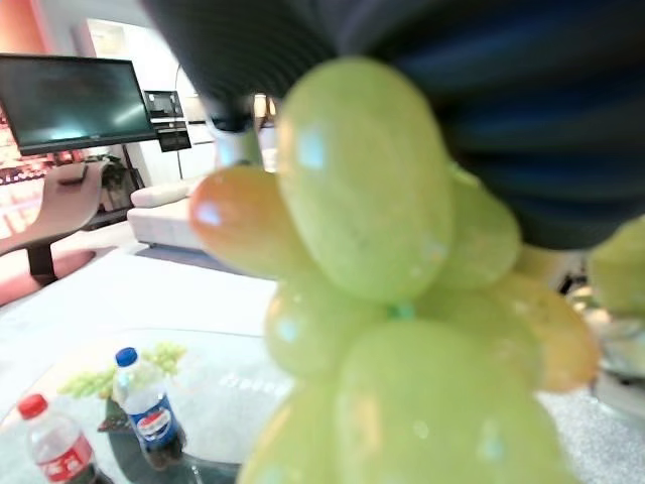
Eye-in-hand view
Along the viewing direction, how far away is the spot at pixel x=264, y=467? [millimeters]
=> Around 53 millimeters
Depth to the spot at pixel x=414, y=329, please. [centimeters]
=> Around 5.1 centimeters
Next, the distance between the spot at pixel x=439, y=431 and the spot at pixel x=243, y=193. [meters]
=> Around 0.058 meters
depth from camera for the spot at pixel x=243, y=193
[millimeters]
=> Around 70 millimeters
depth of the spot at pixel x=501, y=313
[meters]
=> Around 0.061 meters
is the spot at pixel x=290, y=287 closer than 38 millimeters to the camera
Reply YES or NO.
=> NO
